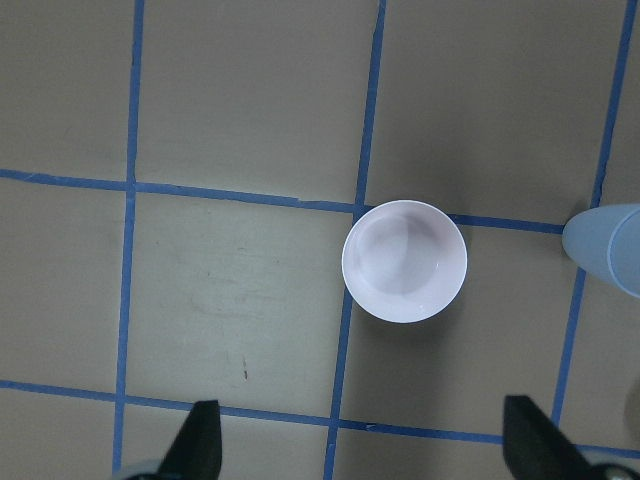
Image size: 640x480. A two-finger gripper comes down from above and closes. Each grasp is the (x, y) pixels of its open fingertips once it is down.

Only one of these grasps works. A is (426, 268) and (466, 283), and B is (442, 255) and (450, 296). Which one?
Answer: A

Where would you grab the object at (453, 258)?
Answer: [[418, 277], [431, 321]]

